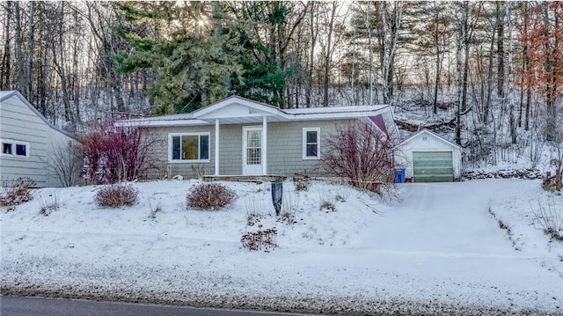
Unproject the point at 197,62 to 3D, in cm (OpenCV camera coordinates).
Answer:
(-411, -465, 2116)

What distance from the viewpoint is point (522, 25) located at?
22.0 m

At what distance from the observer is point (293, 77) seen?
1246 inches

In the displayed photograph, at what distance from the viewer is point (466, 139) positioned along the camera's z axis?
86.9ft

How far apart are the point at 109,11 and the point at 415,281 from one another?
29.7 m

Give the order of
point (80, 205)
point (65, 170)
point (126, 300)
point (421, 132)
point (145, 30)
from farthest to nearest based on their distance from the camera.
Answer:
point (145, 30), point (421, 132), point (65, 170), point (80, 205), point (126, 300)

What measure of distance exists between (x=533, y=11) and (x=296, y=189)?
705 inches

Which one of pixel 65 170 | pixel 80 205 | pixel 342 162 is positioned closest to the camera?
pixel 80 205

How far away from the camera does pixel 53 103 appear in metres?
32.5

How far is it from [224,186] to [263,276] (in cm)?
486

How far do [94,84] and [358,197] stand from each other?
1286 inches

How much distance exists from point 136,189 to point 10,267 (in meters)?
4.25

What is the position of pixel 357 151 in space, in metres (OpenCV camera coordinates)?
(2.36, -0.19, 13.40)

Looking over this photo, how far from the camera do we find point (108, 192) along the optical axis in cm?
1071

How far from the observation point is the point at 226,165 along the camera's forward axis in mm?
17297

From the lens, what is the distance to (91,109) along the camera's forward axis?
1352 inches

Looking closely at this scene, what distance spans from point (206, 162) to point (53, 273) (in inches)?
398

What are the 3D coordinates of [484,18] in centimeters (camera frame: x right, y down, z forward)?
(1380, -952, 2941)

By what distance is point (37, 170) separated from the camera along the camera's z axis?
1549 centimetres

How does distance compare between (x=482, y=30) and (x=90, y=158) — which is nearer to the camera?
(x=90, y=158)

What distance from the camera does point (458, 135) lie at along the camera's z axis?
963 inches

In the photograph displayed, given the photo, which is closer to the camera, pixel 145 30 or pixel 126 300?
pixel 126 300

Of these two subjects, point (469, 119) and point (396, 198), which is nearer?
point (396, 198)
